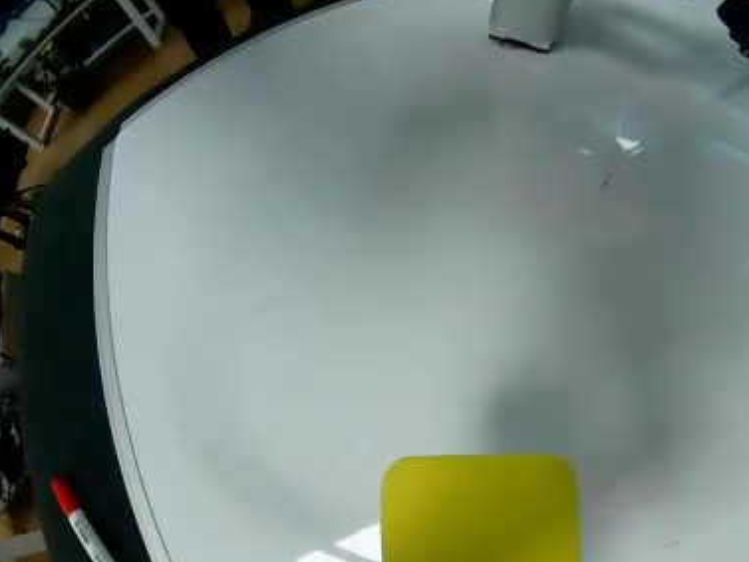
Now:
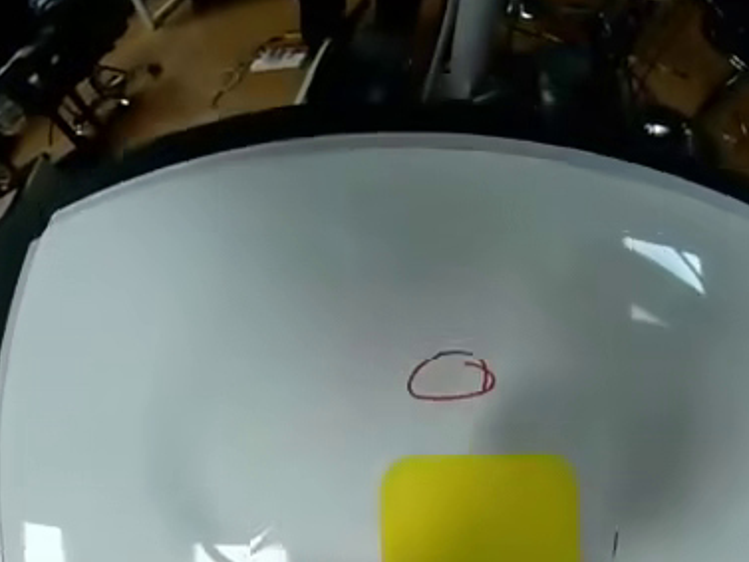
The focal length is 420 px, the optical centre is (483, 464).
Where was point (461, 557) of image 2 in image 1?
moved
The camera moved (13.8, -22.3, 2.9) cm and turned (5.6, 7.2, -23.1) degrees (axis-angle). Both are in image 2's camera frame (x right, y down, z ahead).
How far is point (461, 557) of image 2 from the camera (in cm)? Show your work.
Match in image 1: it moved, so can't triangulate
Depth ≈ 9.2 cm
